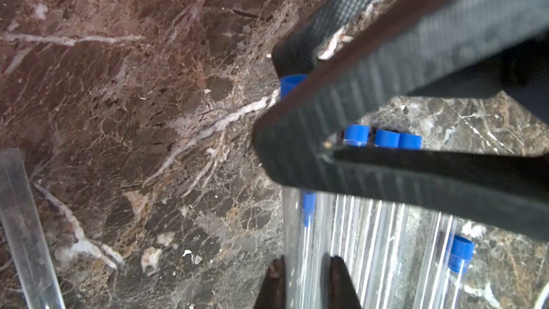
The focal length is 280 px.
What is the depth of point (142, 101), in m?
0.177
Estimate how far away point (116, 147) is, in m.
0.175
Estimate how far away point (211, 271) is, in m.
0.179
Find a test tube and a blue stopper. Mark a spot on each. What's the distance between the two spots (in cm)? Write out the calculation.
Test tube: at (7, 175), depth: about 16.8 cm
Blue stopper: at (461, 253), depth: about 18.2 cm
Difference across the image: about 29.1 cm
Depth difference = 18.2 - 16.8 = 1.4 cm
Distance = sqrt(difference across the image^2 + depth difference^2) = sqrt(29.1^2 + 1.4^2) = 29.1 cm
